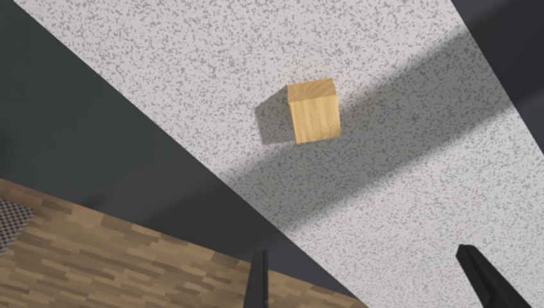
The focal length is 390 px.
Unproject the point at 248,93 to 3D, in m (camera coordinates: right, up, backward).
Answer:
(-0.017, 0.044, -0.282)

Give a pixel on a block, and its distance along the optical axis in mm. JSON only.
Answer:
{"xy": [314, 110], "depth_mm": 253}

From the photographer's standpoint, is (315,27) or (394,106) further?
(394,106)

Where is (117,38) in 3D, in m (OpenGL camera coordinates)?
(-0.105, 0.078, -0.262)

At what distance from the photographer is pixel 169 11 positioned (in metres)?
0.252

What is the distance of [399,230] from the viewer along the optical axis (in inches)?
13.82

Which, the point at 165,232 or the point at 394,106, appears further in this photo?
the point at 165,232

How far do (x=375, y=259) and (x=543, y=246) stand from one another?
0.153 metres

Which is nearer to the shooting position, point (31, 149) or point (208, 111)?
point (208, 111)

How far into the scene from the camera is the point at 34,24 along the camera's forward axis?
0.849 feet

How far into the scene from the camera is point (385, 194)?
329 millimetres

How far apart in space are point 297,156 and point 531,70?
0.175m

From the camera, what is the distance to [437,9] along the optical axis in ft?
0.813

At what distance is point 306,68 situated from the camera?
0.888 ft

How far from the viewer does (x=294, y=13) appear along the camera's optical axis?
251 millimetres

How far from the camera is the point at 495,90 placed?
0.277 meters

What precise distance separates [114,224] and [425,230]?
143.6cm

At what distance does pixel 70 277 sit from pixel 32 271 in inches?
6.50
